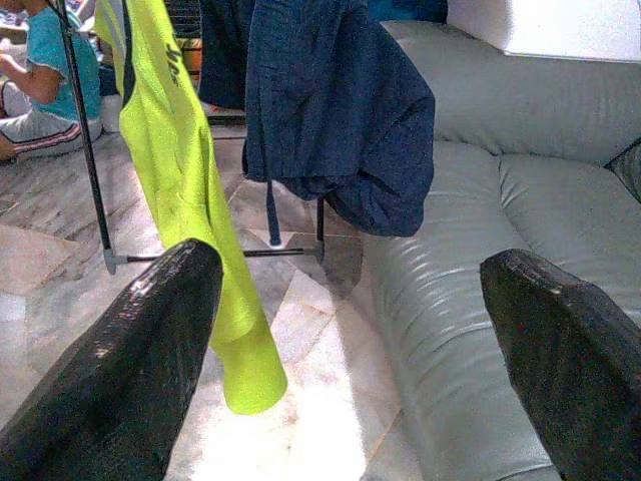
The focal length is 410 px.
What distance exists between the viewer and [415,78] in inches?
17.02

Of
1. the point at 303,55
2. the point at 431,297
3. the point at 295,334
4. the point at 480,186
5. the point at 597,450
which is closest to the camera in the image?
the point at 597,450

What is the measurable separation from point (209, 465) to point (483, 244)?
2.064ft

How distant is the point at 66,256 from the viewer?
114.0cm

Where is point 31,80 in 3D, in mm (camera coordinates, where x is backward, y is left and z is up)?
(-1313, 947, 503)

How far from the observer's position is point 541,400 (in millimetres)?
80

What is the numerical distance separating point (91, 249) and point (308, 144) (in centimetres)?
96.9

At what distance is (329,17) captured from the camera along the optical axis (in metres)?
0.397

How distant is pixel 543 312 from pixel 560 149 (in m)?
0.945

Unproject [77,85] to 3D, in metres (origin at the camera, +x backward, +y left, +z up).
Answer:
(-0.944, 0.573, 0.350)

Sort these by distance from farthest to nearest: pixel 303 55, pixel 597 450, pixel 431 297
pixel 431 297 > pixel 303 55 > pixel 597 450

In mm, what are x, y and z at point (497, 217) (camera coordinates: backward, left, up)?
(-630, -271, 27)

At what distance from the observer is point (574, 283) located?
0.249 feet

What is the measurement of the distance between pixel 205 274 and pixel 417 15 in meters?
1.149

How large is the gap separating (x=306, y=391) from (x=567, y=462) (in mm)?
842

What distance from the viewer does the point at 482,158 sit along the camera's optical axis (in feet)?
2.489

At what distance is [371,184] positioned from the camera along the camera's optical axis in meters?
0.504

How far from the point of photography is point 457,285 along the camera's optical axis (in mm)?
519

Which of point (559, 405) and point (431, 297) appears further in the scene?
point (431, 297)

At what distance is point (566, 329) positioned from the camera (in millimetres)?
70

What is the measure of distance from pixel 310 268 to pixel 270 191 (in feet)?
2.182

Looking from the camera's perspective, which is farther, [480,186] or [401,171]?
[480,186]

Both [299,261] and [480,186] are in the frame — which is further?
[299,261]
